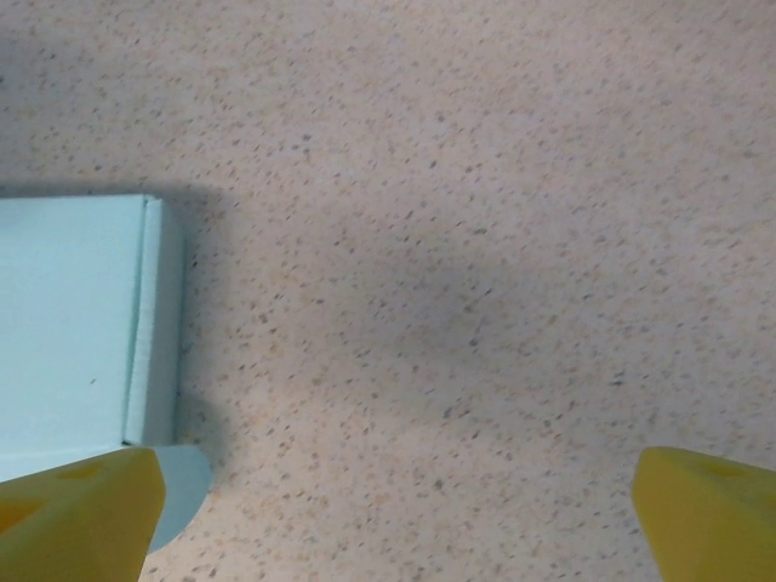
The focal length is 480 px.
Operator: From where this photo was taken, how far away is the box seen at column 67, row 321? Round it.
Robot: The box seen at column 67, row 321 sits about 0.18 m away.
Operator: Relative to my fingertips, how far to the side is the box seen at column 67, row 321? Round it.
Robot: 0.13 m left, roughly.
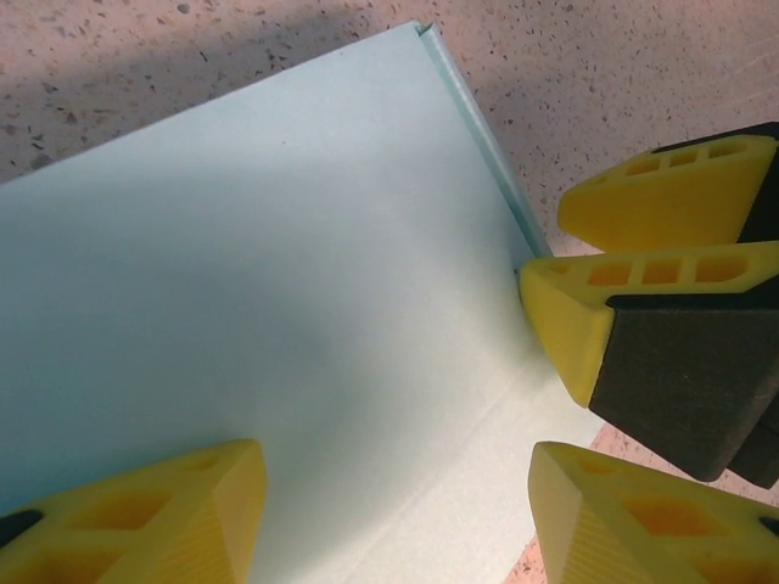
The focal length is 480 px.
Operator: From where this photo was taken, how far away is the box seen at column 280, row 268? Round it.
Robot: The box seen at column 280, row 268 sits about 0.10 m away.
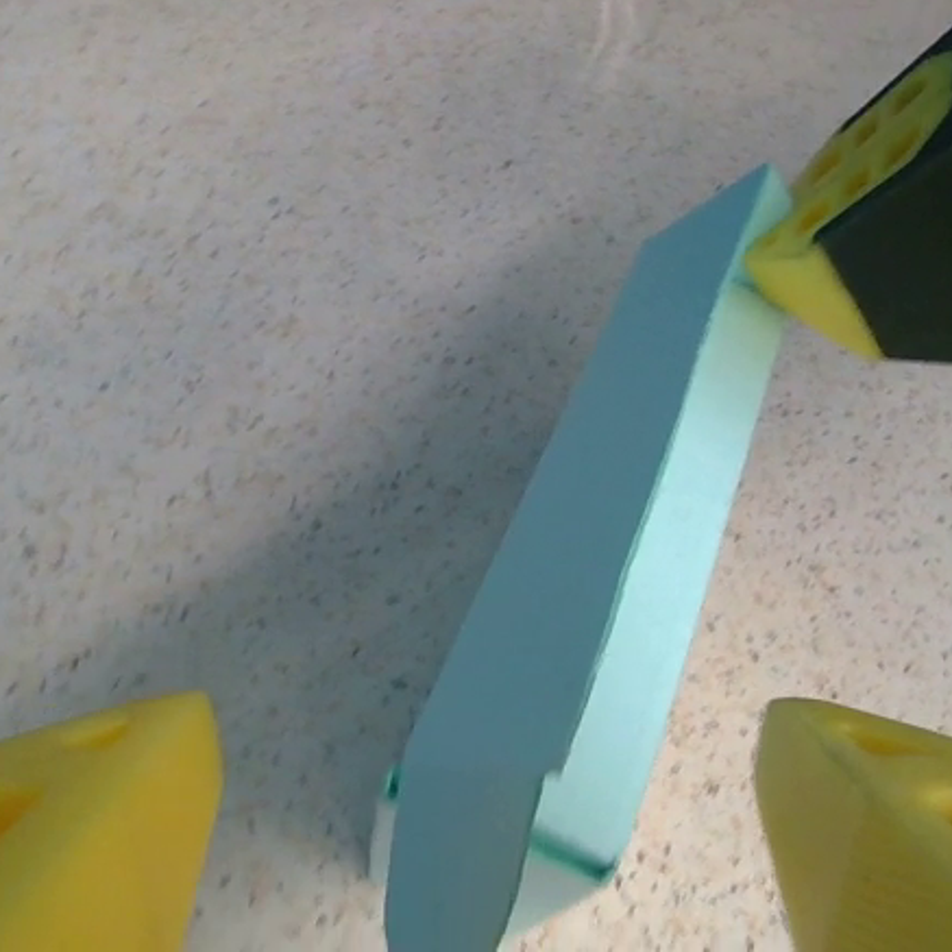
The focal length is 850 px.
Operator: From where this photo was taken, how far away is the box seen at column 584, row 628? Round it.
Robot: The box seen at column 584, row 628 sits about 0.15 m away.
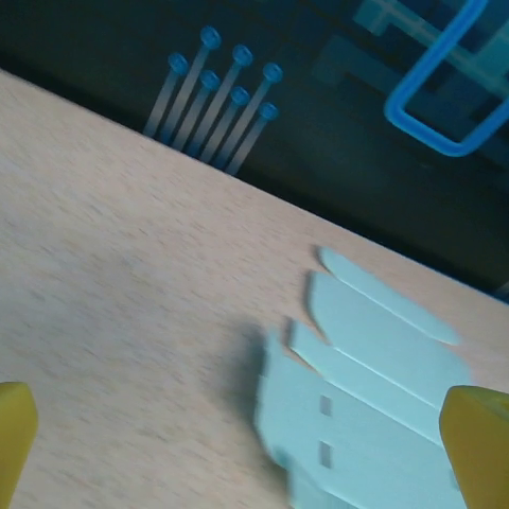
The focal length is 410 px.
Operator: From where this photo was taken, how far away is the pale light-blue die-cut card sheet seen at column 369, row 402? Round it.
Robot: The pale light-blue die-cut card sheet sits about 0.38 m away.
